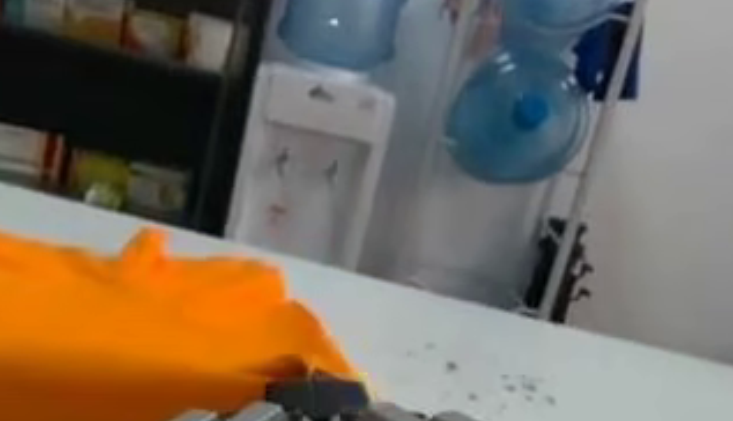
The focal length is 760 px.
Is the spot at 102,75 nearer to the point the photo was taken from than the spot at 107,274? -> no
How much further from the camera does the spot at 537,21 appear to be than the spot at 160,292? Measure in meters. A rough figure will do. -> 1.0
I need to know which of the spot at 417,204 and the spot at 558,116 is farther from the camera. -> spot at 417,204
